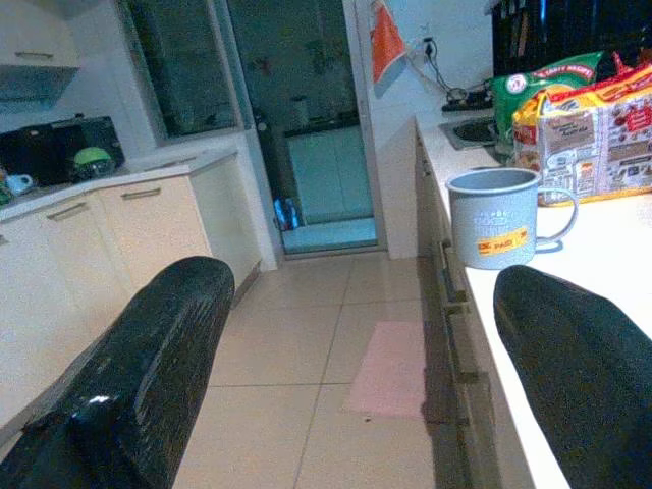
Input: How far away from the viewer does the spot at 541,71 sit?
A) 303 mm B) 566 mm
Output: B) 566 mm
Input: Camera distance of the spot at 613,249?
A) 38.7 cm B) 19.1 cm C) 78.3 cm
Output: A) 38.7 cm
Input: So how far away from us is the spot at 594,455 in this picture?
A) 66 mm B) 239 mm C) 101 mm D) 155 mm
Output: A) 66 mm
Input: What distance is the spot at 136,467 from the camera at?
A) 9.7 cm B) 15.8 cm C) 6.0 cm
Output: C) 6.0 cm
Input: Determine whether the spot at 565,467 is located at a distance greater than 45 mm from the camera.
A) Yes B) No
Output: A) Yes
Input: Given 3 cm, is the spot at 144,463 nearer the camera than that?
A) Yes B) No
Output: B) No
